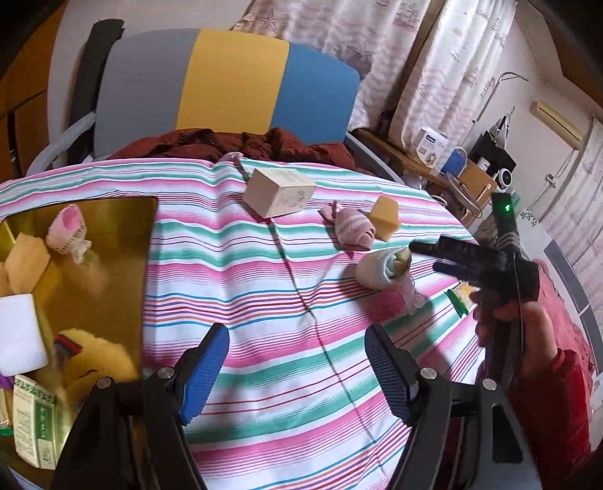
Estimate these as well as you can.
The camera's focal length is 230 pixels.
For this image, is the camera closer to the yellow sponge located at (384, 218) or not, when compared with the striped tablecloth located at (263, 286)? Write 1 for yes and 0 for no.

0

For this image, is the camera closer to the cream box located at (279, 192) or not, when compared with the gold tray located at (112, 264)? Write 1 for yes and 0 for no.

0

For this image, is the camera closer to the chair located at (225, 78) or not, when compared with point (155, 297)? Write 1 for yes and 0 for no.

0

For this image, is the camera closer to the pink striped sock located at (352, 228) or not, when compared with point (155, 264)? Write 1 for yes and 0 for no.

0

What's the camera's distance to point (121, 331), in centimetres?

15.9

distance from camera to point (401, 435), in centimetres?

16.3

